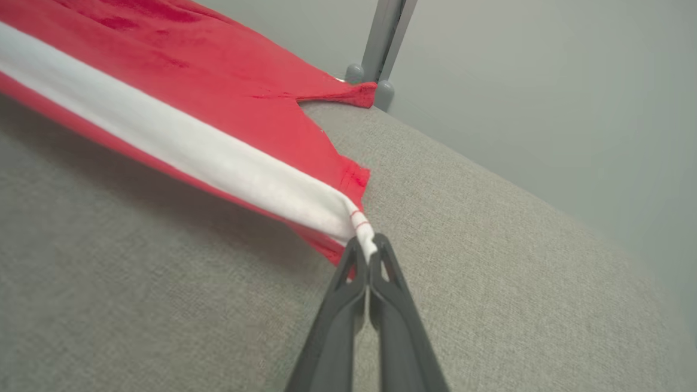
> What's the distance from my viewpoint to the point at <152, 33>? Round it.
About 0.26 meters.
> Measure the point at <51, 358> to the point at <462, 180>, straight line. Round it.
About 0.29 meters.
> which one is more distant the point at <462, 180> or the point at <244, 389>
The point at <462, 180>.
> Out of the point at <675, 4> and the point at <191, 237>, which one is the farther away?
The point at <675, 4>.
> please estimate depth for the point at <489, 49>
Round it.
About 0.48 meters.
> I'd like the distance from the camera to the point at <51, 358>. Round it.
About 0.12 meters.
